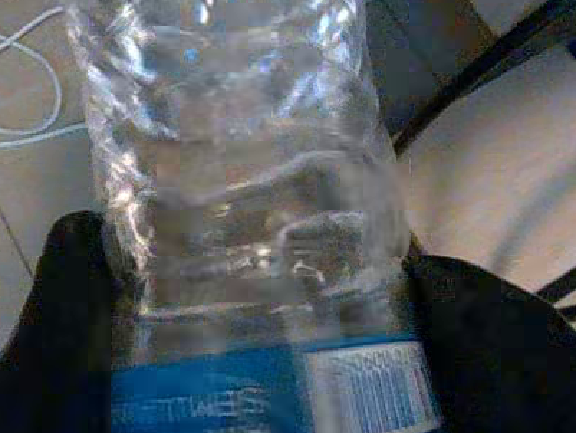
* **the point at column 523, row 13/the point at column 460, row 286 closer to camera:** The point at column 460, row 286
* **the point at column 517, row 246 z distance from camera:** 650 mm
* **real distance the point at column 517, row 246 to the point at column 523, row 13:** 293 mm
